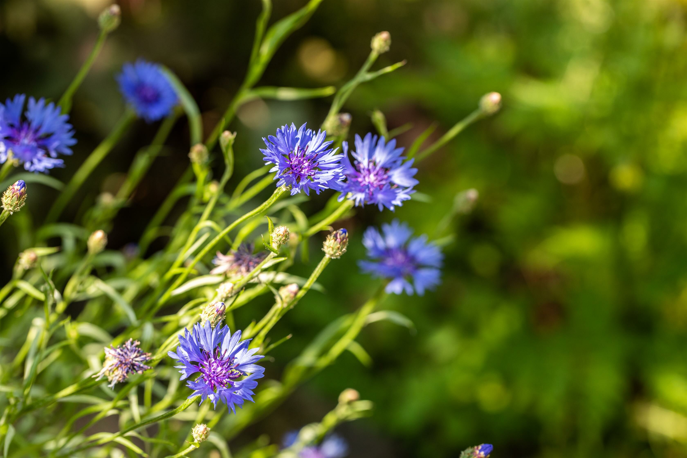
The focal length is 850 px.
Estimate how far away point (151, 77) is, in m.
0.550
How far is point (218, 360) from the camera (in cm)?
35.3
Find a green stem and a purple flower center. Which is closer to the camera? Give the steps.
Green stem: at (89, 166), depth ~ 52.2 cm
Purple flower center: at (218, 369), depth ~ 35.2 cm
Depths: 35.2 < 52.2
Closer: purple flower center
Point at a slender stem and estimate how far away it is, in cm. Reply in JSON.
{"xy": [216, 241], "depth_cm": 36.6}
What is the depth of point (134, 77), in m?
0.545
